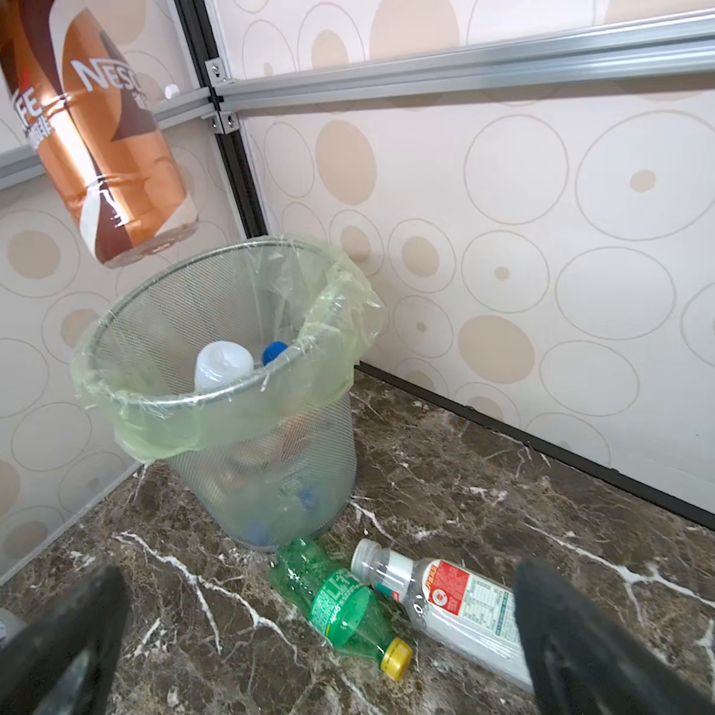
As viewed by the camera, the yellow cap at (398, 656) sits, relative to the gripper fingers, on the right.
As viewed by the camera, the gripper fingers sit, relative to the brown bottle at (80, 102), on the right.
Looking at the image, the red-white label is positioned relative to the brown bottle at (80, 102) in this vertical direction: down.
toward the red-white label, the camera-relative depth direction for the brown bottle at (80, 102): farther
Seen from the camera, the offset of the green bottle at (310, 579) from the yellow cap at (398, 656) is 3.2 inches to the left, 1.6 inches up and 1.9 inches forward.
